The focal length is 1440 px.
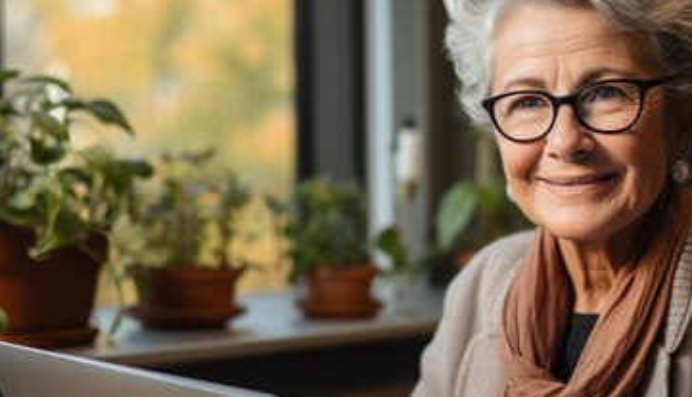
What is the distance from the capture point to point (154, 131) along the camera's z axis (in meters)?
3.89

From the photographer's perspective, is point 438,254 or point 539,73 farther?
point 438,254

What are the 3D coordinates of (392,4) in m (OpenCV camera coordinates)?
(0.09, -0.38, 2.84)

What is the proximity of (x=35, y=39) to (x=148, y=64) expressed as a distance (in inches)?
16.0

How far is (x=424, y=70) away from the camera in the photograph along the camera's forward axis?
2787 mm

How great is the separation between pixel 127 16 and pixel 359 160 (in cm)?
127

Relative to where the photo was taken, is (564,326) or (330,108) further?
(330,108)

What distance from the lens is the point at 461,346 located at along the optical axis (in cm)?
168

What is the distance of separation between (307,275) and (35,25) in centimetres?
159

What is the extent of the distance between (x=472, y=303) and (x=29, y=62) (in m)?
2.12

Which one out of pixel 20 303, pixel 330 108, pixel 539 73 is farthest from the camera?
pixel 330 108

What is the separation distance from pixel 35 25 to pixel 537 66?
7.62 feet

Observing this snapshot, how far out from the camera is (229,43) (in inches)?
160

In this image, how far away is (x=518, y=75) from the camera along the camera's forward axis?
1.52 metres

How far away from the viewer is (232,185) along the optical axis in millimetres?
2160

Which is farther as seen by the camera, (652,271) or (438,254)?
(438,254)

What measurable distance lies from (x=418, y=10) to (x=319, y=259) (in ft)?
2.36

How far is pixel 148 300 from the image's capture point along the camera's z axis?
2.09m

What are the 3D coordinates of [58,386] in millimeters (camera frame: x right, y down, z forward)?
(-253, 166, 1276)

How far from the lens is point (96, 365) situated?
3.91 ft

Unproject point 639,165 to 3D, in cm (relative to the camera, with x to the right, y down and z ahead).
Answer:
(31, -3, 149)

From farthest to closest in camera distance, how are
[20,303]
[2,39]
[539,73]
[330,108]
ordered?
1. [330,108]
2. [2,39]
3. [20,303]
4. [539,73]

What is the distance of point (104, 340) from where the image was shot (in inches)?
77.4
